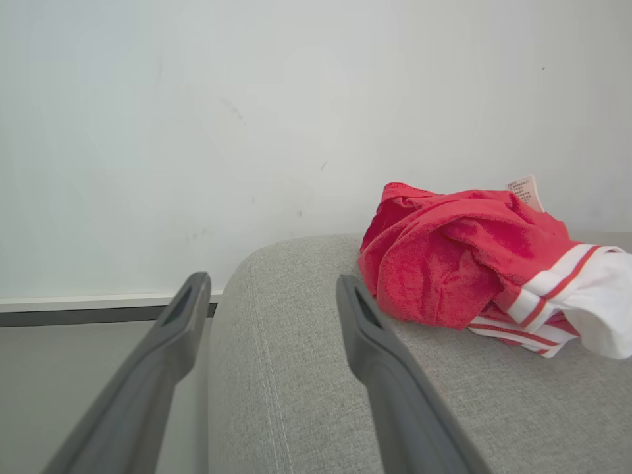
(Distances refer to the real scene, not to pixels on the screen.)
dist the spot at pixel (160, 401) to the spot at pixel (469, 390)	19.5 cm.
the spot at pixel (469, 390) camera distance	20.1 cm.
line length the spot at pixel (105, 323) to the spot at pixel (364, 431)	64.3 cm.
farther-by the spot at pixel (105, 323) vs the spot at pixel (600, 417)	42.7 cm.
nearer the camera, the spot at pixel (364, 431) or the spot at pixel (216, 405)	The spot at pixel (364, 431).
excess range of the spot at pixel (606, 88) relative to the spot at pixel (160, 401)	59.0 cm.
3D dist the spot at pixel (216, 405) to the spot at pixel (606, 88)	85.4 cm.
